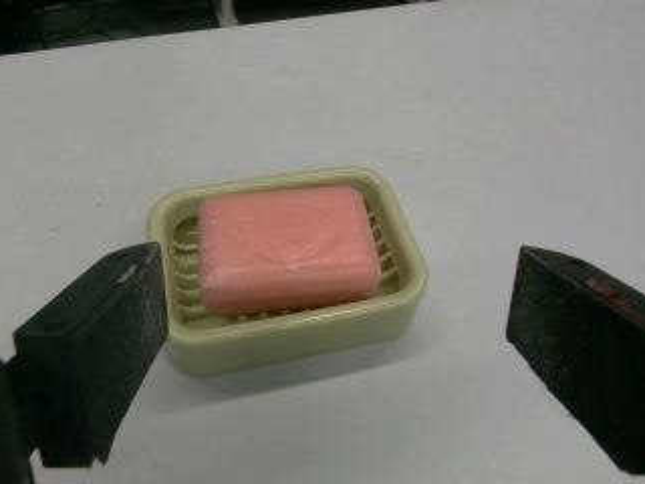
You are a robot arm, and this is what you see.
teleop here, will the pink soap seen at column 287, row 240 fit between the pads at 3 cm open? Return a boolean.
False
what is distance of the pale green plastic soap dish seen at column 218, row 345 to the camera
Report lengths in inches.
About 7.0 in.
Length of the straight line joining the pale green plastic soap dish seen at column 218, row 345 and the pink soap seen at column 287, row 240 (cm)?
About 5.1 cm.
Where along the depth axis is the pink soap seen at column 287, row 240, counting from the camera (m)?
About 0.185 m.
